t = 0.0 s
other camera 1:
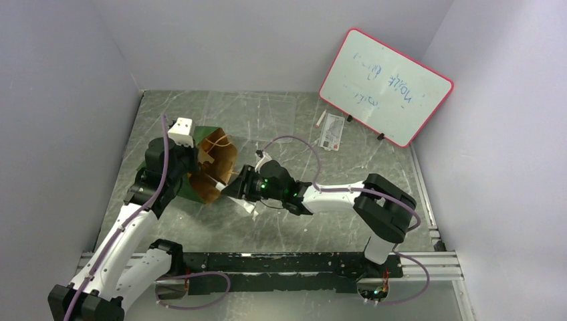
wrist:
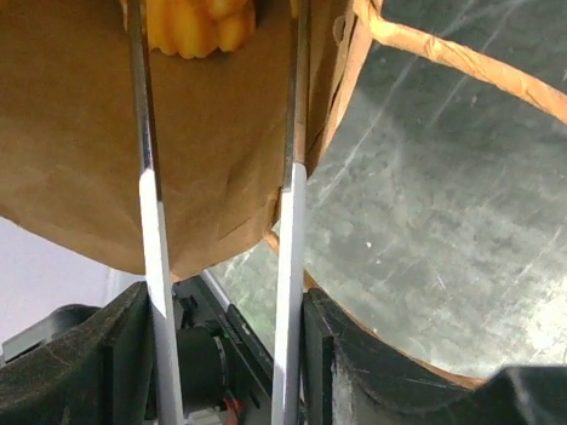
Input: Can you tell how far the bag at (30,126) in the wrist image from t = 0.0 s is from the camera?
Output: Looks like 0.205 m.
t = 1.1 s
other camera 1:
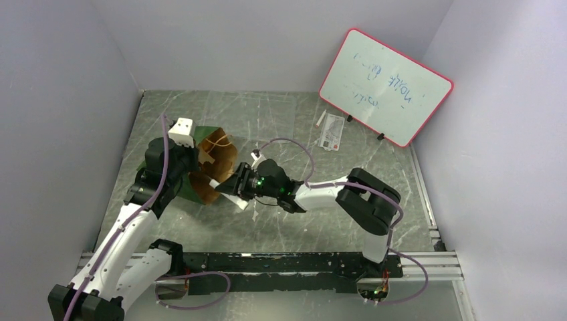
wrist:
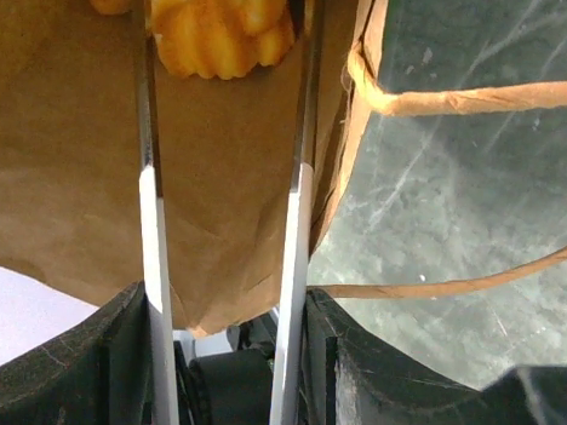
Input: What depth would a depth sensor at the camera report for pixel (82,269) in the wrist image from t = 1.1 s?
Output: Approximately 0.184 m.
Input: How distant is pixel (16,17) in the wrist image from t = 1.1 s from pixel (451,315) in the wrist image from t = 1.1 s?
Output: Somewhere around 0.225 m.
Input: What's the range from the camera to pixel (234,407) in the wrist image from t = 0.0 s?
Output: Looks like 0.376 m.
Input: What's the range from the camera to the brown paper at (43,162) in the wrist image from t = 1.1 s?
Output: Approximately 0.202 m.
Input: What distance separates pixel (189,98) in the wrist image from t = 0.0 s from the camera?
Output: That's 0.244 m.
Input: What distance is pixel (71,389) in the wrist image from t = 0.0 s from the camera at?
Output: Approximately 0.078 m.
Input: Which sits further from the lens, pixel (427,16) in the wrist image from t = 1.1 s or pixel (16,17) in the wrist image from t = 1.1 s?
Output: pixel (427,16) in the wrist image from t = 1.1 s
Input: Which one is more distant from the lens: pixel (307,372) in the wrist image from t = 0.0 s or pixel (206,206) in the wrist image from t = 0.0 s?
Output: Pixel (206,206) in the wrist image from t = 0.0 s.
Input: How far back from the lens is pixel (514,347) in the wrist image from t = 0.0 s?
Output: Roughly 0.211 m from the viewpoint.
